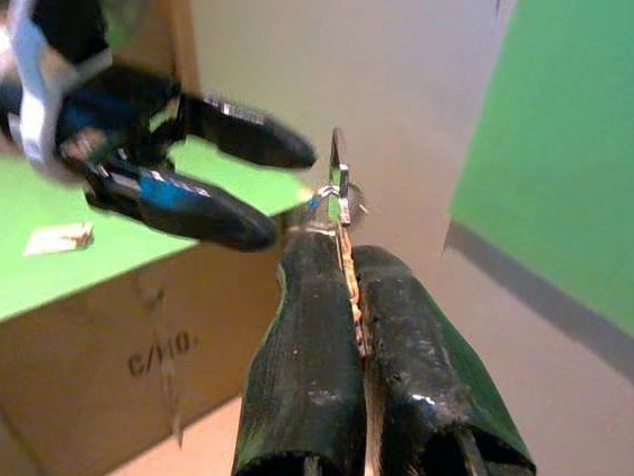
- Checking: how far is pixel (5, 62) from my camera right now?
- 18.4 centimeters
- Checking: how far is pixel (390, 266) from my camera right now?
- 7.9 centimeters
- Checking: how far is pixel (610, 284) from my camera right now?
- 36.1 centimeters
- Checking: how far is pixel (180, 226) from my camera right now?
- 18.0 centimeters
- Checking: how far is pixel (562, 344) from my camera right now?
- 43.9 centimeters
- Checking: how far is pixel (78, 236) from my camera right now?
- 61.5 centimeters
